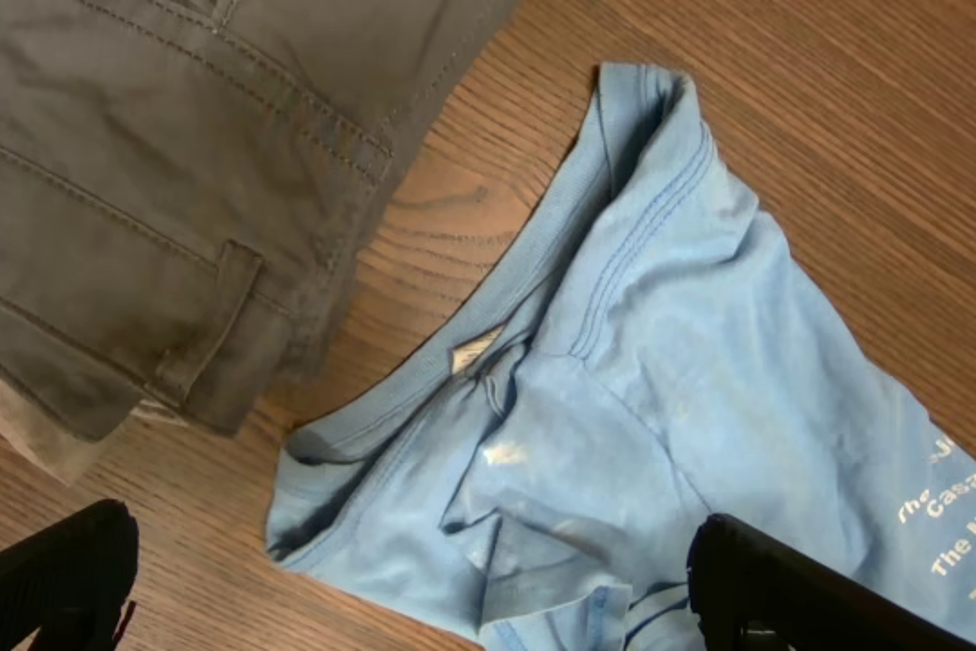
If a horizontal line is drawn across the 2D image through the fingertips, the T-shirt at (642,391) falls above it.
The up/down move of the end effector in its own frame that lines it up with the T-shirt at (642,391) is 62 millimeters down.
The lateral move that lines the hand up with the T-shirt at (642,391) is 96 millimeters right.
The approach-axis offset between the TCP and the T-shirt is 141 millimeters.
